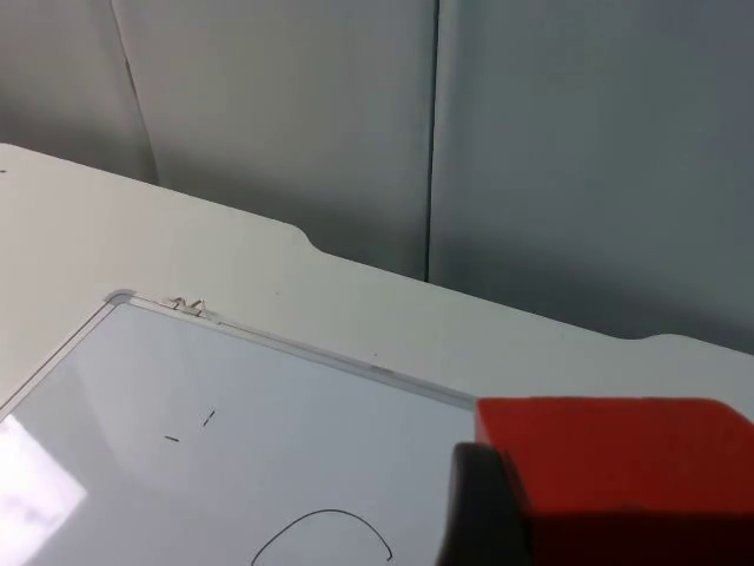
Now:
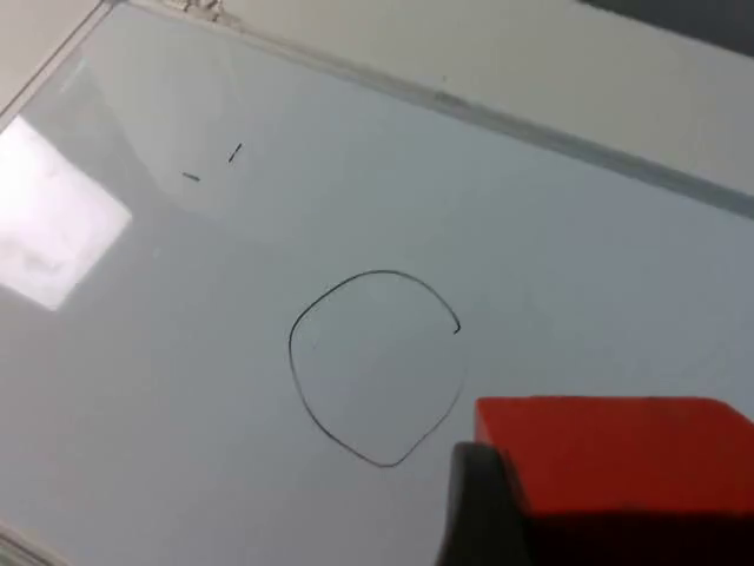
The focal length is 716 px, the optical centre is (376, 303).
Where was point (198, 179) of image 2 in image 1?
[177, 440]
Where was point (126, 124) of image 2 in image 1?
[119, 397]
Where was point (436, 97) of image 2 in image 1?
[369, 370]
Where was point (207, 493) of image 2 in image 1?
out of view
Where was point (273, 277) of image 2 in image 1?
[235, 519]
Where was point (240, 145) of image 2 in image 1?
[213, 412]
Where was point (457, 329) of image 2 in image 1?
[390, 557]
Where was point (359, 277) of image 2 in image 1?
[308, 516]
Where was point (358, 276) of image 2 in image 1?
[307, 515]
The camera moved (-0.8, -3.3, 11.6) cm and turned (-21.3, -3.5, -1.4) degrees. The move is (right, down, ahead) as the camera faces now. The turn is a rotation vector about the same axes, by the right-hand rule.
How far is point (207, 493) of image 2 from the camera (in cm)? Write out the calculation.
Same point in image 1: out of view, so can't triangulate
Depth ≈ 39.7 cm
